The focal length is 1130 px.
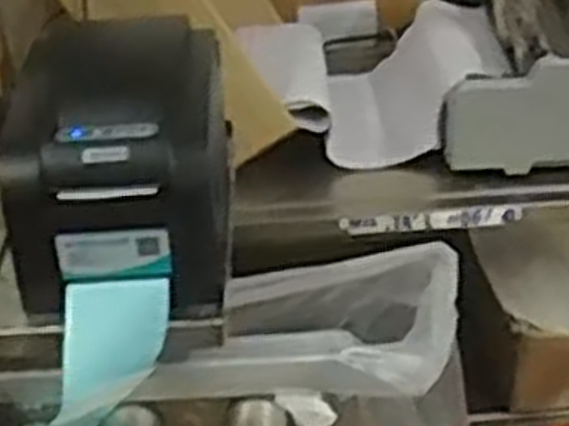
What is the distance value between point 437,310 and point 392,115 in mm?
398

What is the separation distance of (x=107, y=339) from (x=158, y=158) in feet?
0.464

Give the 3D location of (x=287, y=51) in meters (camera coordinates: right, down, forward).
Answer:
(0.003, -0.187, 1.299)

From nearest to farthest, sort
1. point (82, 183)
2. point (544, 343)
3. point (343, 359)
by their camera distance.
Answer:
point (82, 183)
point (343, 359)
point (544, 343)

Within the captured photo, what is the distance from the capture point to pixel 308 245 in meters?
1.197

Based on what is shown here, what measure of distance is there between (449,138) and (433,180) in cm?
4.8

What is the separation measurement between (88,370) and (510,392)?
0.691 metres

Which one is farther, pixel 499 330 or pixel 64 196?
pixel 499 330

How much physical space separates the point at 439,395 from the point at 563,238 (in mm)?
487

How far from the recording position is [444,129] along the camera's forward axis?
1.200 m

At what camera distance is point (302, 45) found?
4.394 ft

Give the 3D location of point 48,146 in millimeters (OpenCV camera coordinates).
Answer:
(-167, -47, 799)

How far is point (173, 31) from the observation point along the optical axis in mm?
881

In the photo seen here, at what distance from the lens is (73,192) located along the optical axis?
0.804m

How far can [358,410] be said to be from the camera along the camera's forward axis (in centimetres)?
98.6

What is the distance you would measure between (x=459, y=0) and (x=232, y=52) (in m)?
0.411

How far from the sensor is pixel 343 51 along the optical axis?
1425mm

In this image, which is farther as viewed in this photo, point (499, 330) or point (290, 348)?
point (499, 330)

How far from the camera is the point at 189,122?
843mm

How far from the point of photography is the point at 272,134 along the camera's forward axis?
1.200 meters

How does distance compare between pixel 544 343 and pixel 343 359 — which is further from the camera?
pixel 544 343

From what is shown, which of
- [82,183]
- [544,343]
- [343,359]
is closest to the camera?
[82,183]

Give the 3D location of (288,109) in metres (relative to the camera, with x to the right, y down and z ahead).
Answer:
(0.005, -0.111, 1.197)
